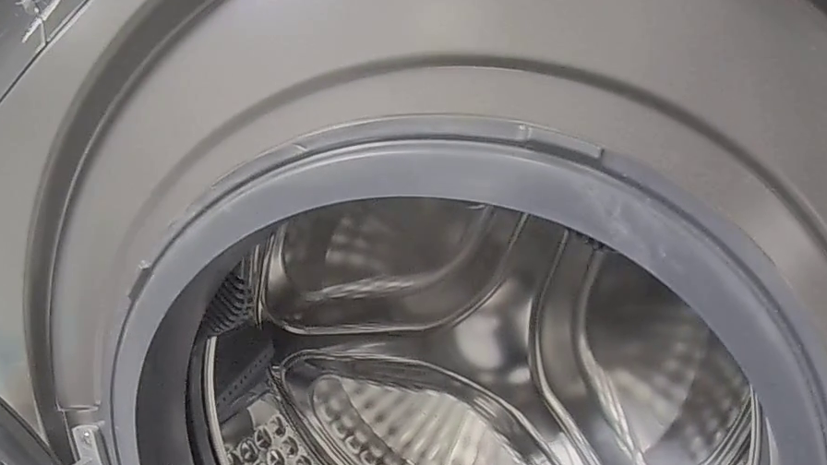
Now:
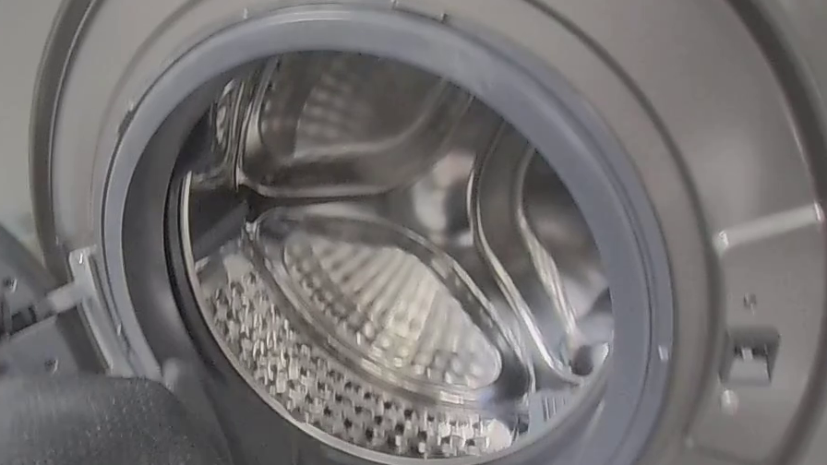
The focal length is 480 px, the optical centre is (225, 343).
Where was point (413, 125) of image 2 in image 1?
[460, 255]
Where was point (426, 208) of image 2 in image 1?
[474, 345]
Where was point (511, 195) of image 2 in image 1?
[573, 325]
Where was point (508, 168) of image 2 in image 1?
[568, 296]
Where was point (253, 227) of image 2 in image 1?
[279, 371]
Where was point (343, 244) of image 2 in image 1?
[379, 385]
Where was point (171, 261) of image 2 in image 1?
[194, 432]
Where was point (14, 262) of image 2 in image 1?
[5, 440]
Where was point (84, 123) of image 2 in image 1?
[88, 276]
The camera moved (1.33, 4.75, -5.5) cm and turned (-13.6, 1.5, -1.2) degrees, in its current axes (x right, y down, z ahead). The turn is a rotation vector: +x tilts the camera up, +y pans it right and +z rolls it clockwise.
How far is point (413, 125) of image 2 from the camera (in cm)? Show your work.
Same point in image 1: (460, 255)
Lens distortion: too large to triangulate
Estimated depth ≈ 42.5 cm
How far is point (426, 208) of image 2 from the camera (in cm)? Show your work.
Same point in image 1: (474, 345)
Lens distortion: too large to triangulate
Estimated depth ≈ 45.2 cm
